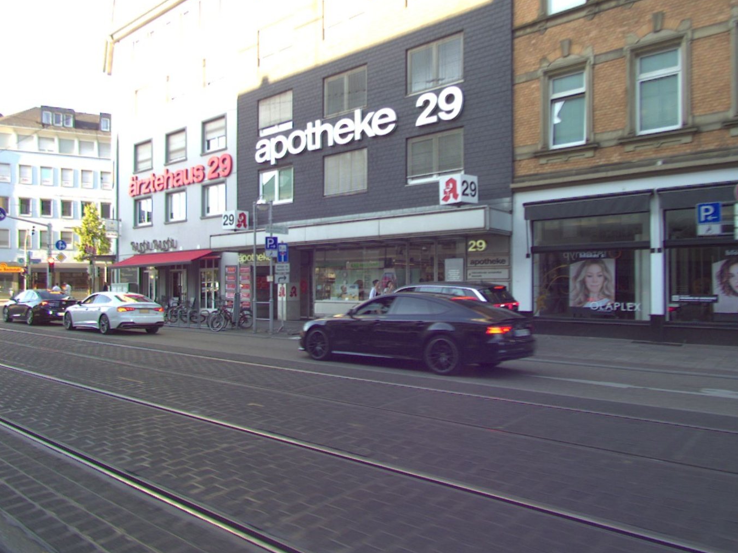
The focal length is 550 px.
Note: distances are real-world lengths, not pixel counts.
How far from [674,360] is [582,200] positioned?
5258 mm

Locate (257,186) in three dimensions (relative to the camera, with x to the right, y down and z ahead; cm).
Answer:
(-495, -386, 2390)

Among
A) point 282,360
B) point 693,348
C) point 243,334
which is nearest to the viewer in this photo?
point 282,360

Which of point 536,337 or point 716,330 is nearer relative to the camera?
point 536,337

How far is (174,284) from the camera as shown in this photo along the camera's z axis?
28915 mm

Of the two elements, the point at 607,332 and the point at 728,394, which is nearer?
the point at 728,394

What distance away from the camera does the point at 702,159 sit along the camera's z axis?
13.9 metres

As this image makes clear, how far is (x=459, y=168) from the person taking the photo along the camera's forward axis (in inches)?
703

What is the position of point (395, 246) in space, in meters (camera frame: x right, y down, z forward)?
(0.91, -1.03, 19.62)

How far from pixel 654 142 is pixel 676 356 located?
18.4ft

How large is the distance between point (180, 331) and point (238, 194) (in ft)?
24.1

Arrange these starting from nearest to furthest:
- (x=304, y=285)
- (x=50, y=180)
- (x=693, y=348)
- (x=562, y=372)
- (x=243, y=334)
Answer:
(x=562, y=372)
(x=693, y=348)
(x=243, y=334)
(x=304, y=285)
(x=50, y=180)

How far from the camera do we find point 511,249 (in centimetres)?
1679

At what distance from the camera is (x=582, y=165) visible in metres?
15.6

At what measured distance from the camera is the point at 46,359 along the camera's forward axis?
10334 mm

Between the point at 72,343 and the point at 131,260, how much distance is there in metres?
17.2

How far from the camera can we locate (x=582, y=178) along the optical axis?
50.4 feet

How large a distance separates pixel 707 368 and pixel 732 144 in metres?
5.95

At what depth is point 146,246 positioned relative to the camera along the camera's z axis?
29.7 m

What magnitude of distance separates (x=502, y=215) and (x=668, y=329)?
5090mm

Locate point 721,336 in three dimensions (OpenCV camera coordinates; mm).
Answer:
(8358, 1387, 13614)

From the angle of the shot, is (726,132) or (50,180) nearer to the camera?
(726,132)

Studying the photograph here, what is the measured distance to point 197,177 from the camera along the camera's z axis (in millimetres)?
26766
